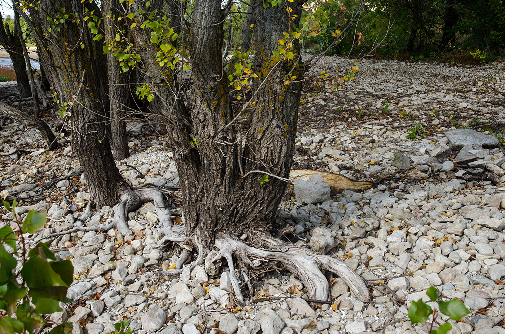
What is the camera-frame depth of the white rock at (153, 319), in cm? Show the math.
Edges: (162, 309), (143, 329)
Real size across the view ≈ 19.0 cm
Size in the image = √((162 − 143)² + (329 − 309)²) = 28 px
Focal length ≈ 340 px
Depth = focal length × real size / size in the image = 340 × 19.0 / 28 = 230.7 cm
